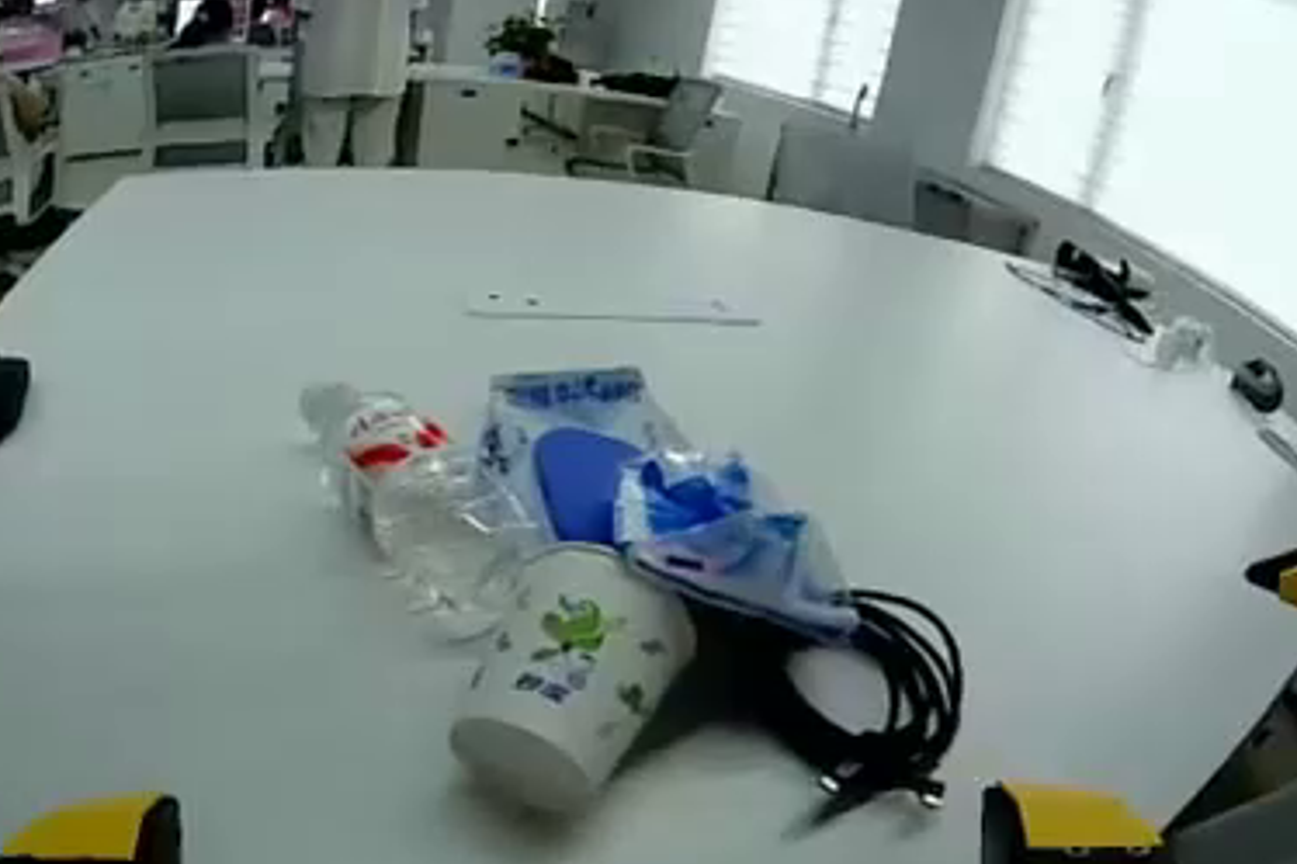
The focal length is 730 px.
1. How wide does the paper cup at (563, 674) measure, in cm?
Around 6.1 centimetres across.
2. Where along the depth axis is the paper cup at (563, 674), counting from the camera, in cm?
Somewhere near 23.1 centimetres.
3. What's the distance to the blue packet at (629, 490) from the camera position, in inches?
13.7 inches or so.
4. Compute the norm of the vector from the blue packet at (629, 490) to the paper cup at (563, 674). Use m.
0.134 metres or so.
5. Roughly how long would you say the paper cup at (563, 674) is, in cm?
9.4 centimetres end to end.
